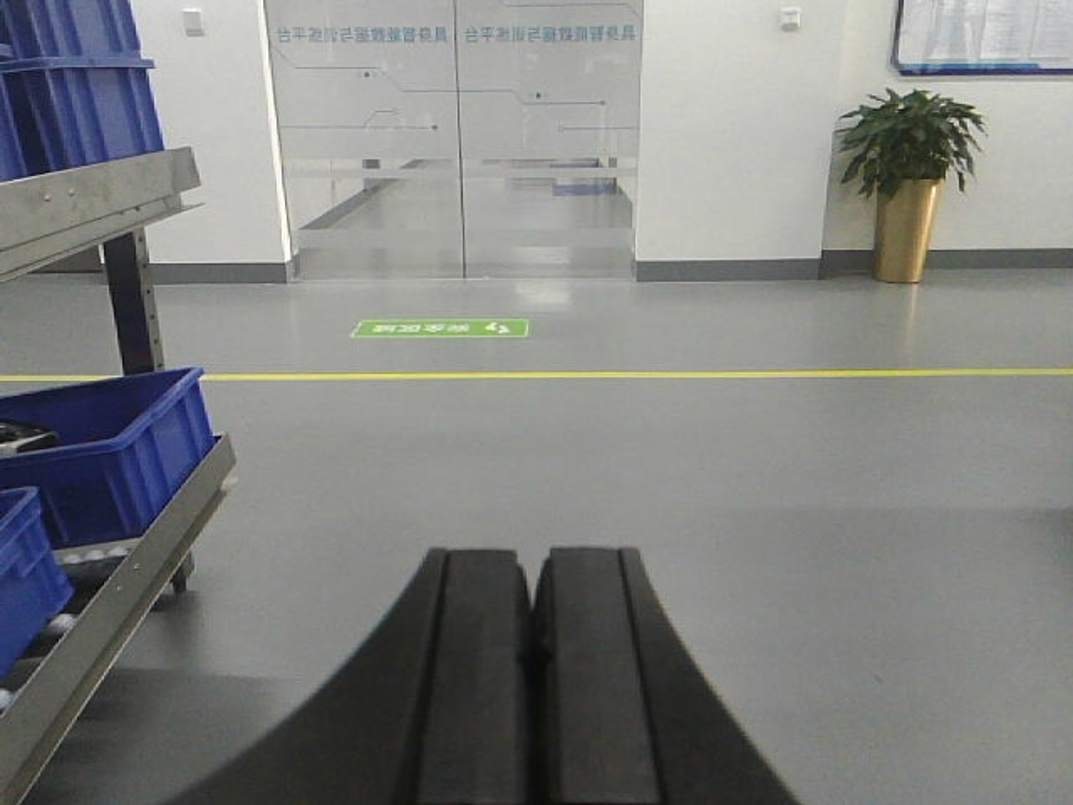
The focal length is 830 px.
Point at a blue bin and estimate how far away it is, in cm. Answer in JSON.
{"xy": [84, 109], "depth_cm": 114.6}
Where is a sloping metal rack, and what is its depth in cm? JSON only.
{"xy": [61, 213], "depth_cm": 101.9}
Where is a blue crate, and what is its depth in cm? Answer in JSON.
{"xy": [136, 435], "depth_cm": 126.0}
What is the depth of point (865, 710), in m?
1.390
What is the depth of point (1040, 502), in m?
2.050
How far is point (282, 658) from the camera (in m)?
1.530
